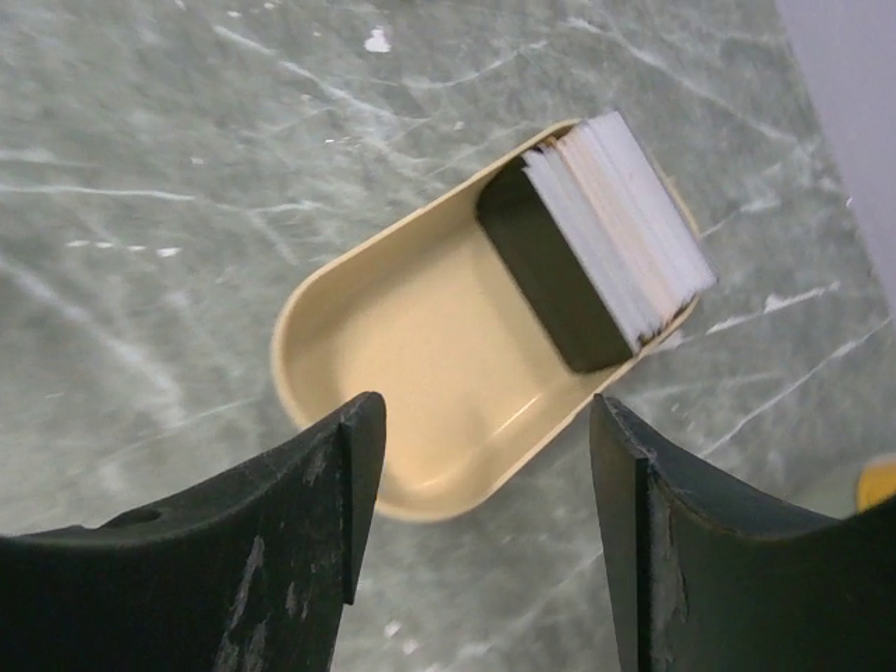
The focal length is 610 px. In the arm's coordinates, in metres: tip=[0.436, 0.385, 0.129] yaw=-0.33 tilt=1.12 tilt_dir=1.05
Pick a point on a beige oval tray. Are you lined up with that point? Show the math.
Beige oval tray: at (409, 325)
Where the gripper would land, going straight down: (394, 432)
Error right in the picture ≈ 0.004 m
Error up in the picture ≈ 0.046 m
Picture right, in the arm's axes = (cos(yaw), sin(yaw)) = (cos(-0.33), sin(-0.33)) = (0.946, -0.324)
Picture up, in the arm's axes = (-sin(yaw), cos(yaw)) = (0.324, 0.946)
Move = error right × picture right + error up × picture up = 0.004 × (0.946, -0.324) + 0.046 × (0.324, 0.946) = (0.019, 0.042) m
Goal = tip + move = (0.436, 0.385) + (0.019, 0.042) = (0.455, 0.427) m
Distance to move = √(0.019² + 0.042²) = 0.046 m
Lined up (within 0.02 m)? 0.046 ≥ 0.02, so no
